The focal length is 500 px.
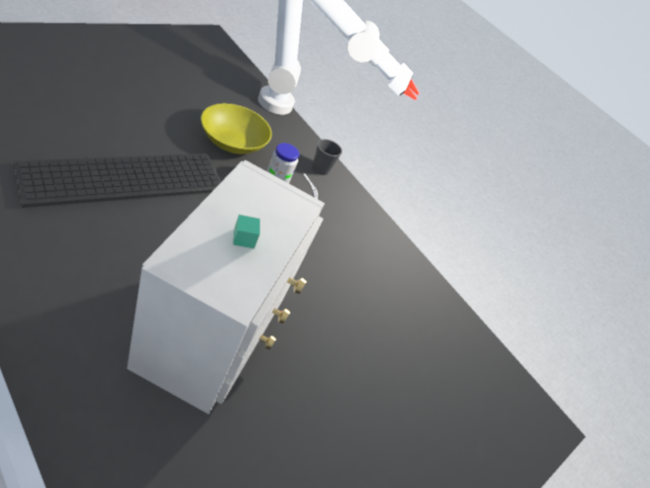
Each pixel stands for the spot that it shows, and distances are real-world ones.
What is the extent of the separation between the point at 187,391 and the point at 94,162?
59.8cm

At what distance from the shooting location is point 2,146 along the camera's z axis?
1.098 meters

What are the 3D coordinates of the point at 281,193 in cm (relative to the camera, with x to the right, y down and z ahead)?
(-7.7, -8.8, 87.7)

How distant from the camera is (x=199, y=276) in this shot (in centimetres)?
70.1

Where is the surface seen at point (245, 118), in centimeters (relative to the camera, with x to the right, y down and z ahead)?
(-22.7, -35.8, 142.7)

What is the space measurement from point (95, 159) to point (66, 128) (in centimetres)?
13.8

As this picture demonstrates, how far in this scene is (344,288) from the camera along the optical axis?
1175mm

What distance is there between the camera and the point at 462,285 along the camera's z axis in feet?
7.918

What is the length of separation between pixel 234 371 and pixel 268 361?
190mm

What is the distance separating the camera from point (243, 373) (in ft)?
3.096

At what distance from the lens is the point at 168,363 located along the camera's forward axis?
31.93 inches

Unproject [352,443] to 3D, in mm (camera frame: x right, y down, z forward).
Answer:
(51, 370, 928)

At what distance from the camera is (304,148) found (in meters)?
1.483

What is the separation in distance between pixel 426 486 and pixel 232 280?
0.549m

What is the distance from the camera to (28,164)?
1.067 meters

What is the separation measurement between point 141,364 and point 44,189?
0.463m

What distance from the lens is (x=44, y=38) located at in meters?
1.398

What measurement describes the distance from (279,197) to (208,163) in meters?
0.471
